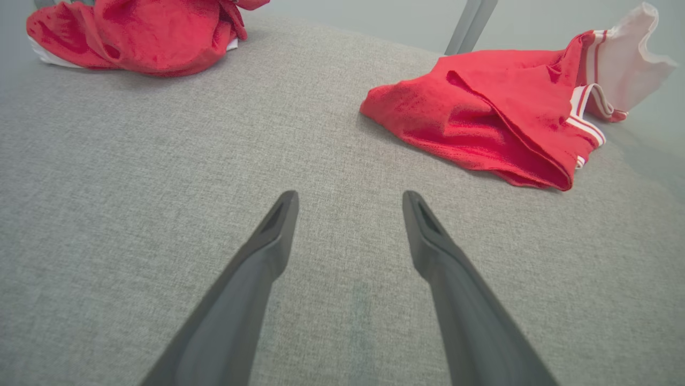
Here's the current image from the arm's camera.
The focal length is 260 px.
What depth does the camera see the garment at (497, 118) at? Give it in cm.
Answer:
20.7
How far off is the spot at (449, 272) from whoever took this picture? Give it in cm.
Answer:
7.4
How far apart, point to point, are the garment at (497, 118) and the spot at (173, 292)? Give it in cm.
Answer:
24.6
